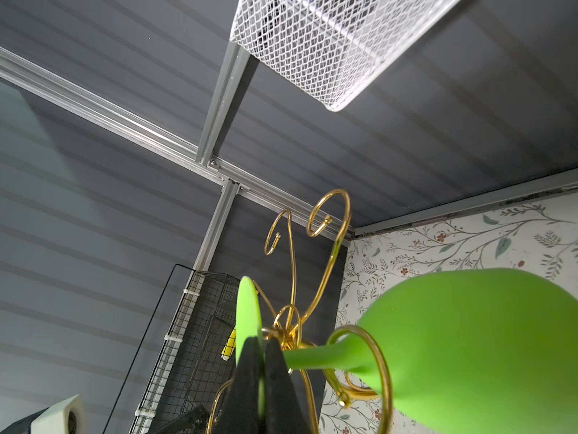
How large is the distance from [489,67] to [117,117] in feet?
2.134

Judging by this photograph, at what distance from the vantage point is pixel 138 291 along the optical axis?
0.486 meters

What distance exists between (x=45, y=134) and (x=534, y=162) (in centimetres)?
87.9

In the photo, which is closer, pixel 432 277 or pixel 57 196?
pixel 432 277

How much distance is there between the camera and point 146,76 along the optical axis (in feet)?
1.345

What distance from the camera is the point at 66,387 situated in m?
0.404

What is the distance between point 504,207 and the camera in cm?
42.2

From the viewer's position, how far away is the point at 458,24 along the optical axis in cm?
26.0

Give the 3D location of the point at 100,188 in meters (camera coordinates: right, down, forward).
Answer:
(-0.413, -0.059, 0.488)

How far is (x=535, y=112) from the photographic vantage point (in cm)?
32.7

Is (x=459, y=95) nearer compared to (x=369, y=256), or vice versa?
(x=459, y=95)

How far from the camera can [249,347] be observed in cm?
8.6

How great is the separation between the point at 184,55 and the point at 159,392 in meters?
0.569

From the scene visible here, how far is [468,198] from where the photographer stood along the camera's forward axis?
490 millimetres

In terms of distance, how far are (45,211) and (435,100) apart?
697 mm

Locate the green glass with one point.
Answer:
(491, 338)

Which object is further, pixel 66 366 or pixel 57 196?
pixel 57 196

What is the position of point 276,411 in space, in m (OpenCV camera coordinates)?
(-0.003, 0.045, 0.061)
